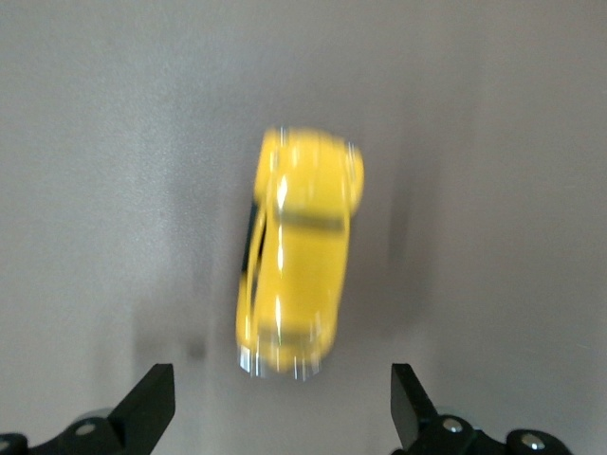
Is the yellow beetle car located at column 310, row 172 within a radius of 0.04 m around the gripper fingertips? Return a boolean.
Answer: False
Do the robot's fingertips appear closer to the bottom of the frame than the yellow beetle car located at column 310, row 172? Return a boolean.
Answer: True
